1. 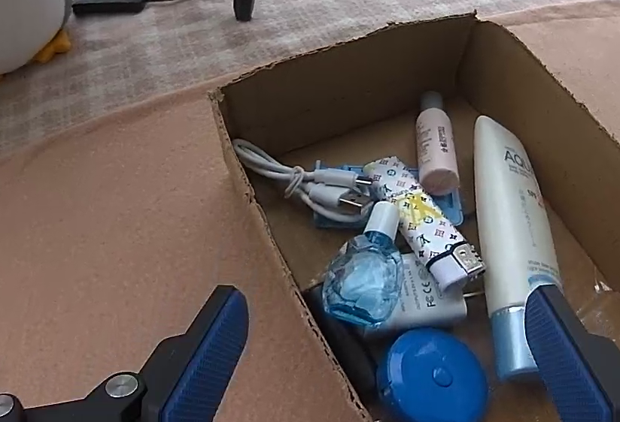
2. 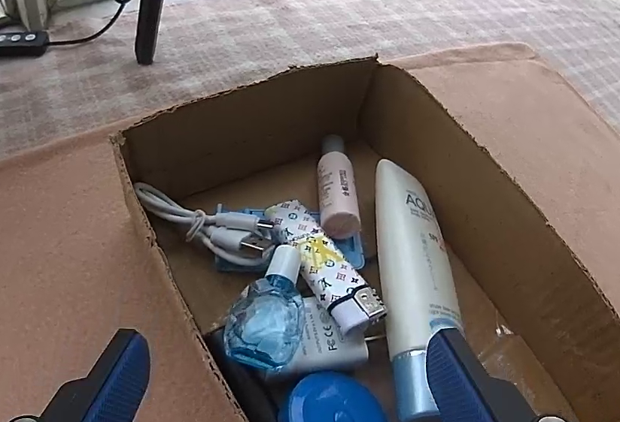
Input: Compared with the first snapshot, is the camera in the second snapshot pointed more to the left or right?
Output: Right.
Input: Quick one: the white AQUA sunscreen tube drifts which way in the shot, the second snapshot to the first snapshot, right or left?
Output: Right.
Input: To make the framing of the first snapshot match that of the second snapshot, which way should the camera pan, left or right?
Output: Right.
